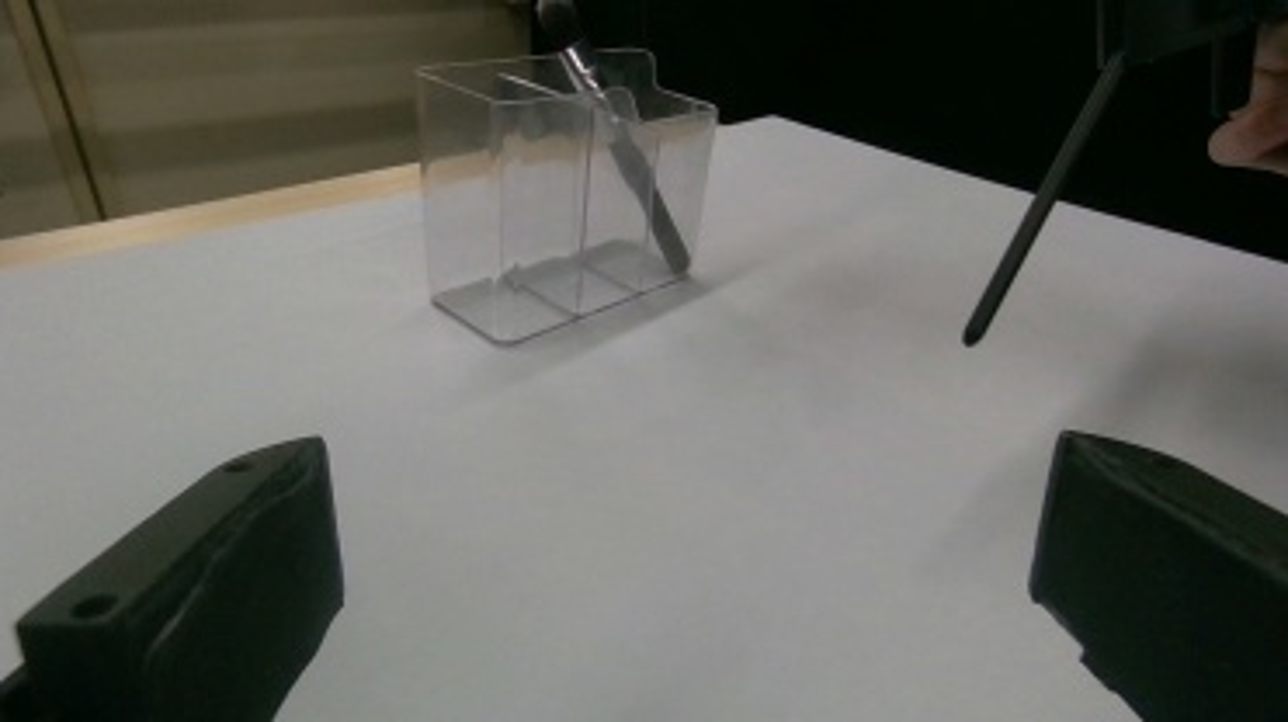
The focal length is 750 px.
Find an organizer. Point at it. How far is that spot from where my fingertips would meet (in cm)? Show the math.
Where the fingertips would meet: pixel (680, 461), depth ~ 11.2 cm
Organizer: pixel (564, 168), depth ~ 29.2 cm
Ahead = object depth - fingertip depth = 29.2 - 11.2 = 18.0 cm
Right of the fingertips ~ -2.8 cm
Down from the fingertips ~ -10.3 cm
Straight-line distance = sqrt(ahead**2 + right**2 + down**2) = sqrt(18.0**2 + (-2.8)**2 + (-10.3)**2) = 20.9 cm
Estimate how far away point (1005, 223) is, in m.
0.502
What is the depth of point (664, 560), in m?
0.226
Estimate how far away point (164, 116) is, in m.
1.282
